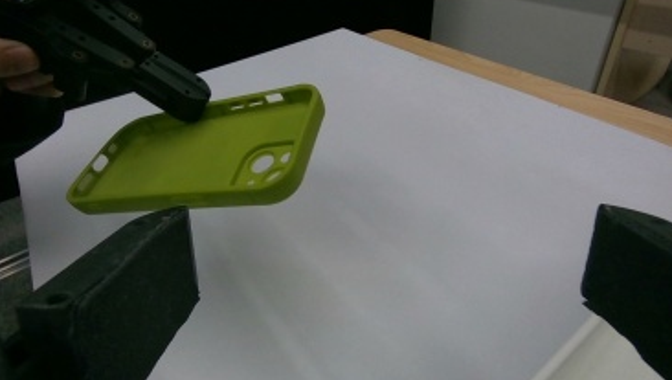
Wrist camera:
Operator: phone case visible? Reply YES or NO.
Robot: YES.
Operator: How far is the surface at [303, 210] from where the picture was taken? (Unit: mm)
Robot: Approx. 333 millimeters.
